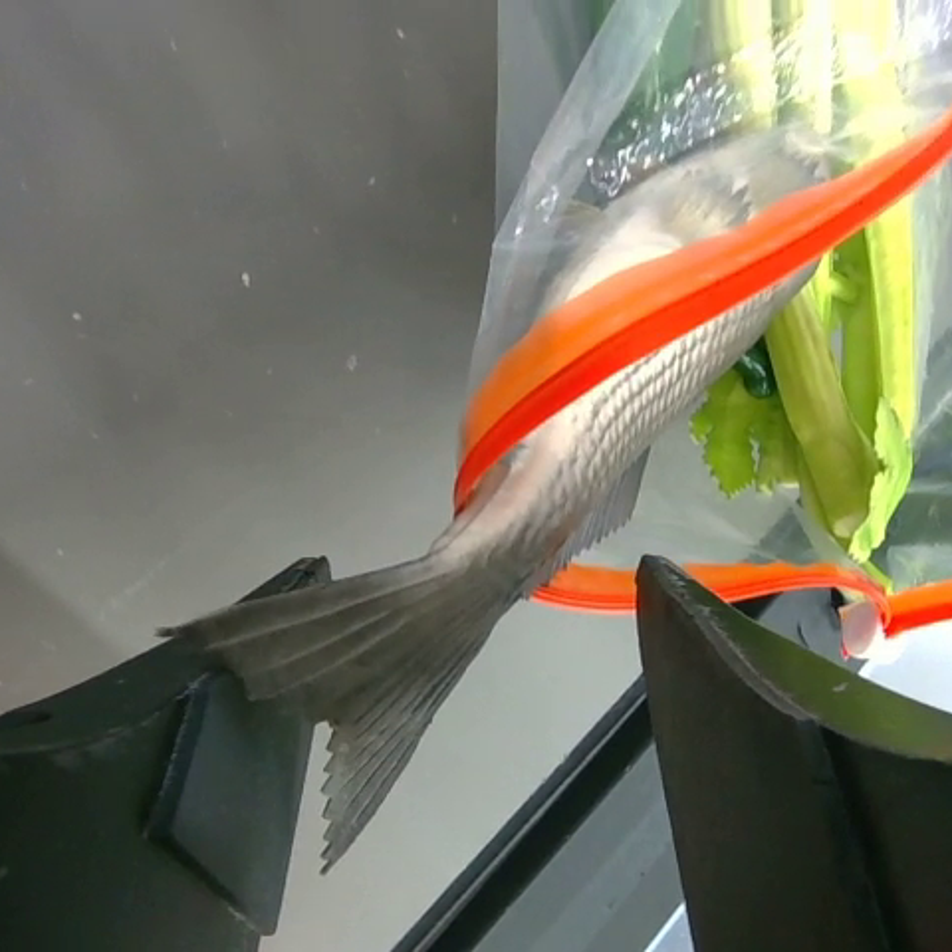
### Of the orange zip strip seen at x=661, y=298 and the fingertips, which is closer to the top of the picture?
the orange zip strip seen at x=661, y=298

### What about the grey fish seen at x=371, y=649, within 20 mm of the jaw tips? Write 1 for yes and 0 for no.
0

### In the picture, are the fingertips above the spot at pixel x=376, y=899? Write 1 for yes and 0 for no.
1

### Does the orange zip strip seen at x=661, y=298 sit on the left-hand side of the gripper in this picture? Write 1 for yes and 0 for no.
0

